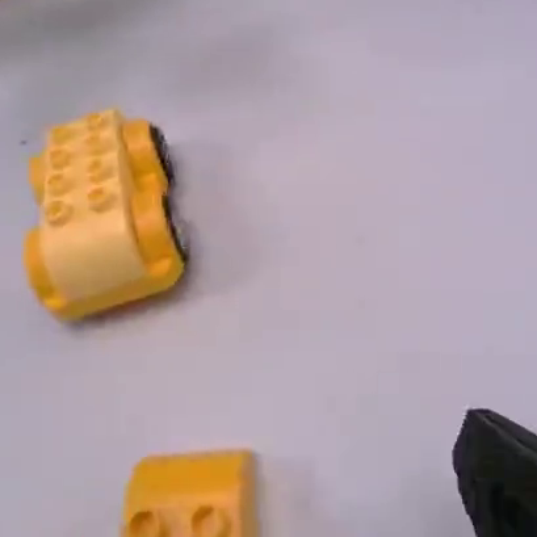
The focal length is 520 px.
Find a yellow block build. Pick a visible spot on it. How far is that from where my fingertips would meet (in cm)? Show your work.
Where the fingertips would meet: pixel (215, 441), depth ≈ 9.5 cm
Yellow block build: pixel (107, 247), depth ≈ 18.1 cm
Ahead = object depth - fingertip depth = 18.1 - 9.5 = 8.6 cm
Right of the fingertips ≈ -3.7 cm
Down from the fingertips ≈ -3.7 cm
Total distance = √(ahead² + right² + down²) = √(8.6² + (-3.7)² + (-3.7)²) = 10.1 cm
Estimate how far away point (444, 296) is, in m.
0.177
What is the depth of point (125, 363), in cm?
19.1
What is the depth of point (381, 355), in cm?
16.9
